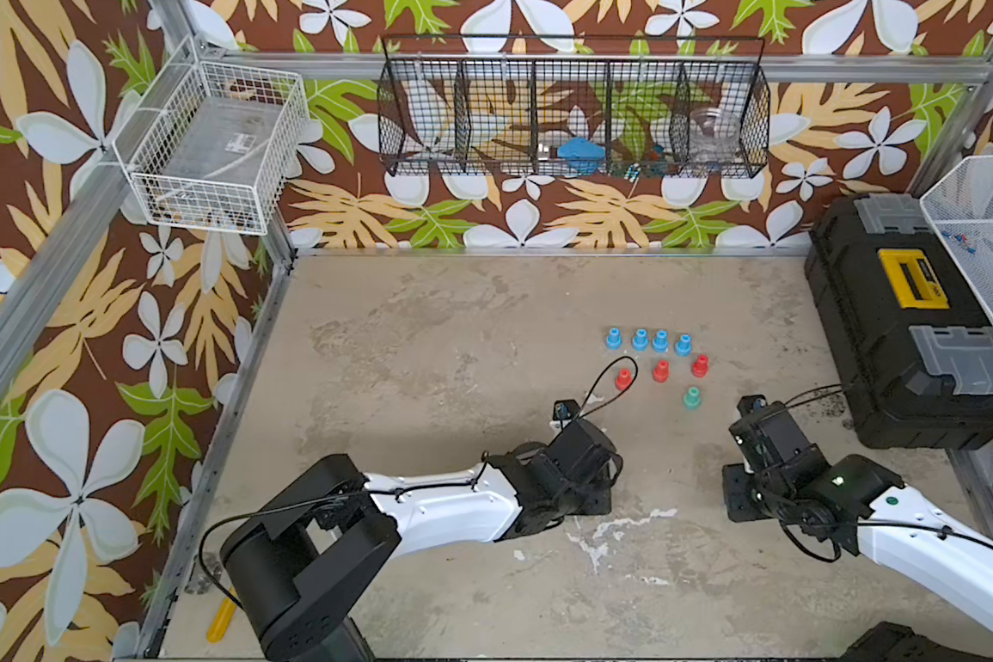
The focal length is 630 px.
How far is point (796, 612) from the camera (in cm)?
82.6
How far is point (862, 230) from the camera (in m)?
1.023
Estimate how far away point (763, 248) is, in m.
1.272
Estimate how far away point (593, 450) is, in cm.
70.2
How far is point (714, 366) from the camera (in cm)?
107.0
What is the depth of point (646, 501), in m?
0.921
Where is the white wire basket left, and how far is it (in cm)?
(209, 148), 87.0 cm
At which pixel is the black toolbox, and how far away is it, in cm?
(893, 303), 92.3 cm
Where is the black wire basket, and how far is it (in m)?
(499, 107), 0.989 m
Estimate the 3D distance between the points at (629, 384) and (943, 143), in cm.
66.9
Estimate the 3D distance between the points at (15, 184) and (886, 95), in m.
1.164
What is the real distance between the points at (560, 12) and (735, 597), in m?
0.847
